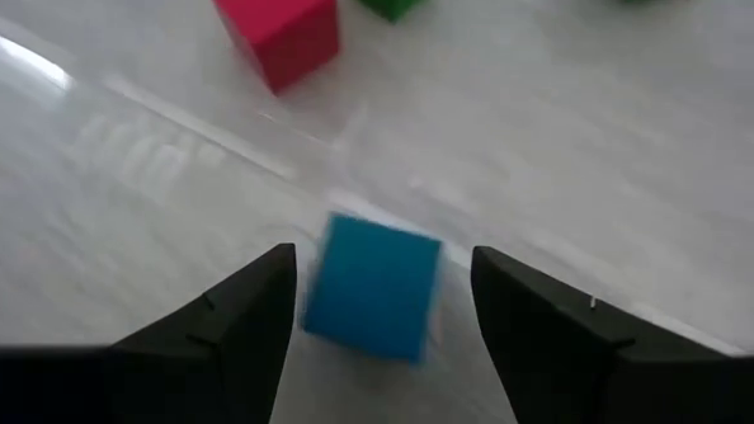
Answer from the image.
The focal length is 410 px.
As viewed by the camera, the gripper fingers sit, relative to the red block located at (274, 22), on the right.
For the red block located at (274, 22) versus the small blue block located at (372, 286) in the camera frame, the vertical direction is up.
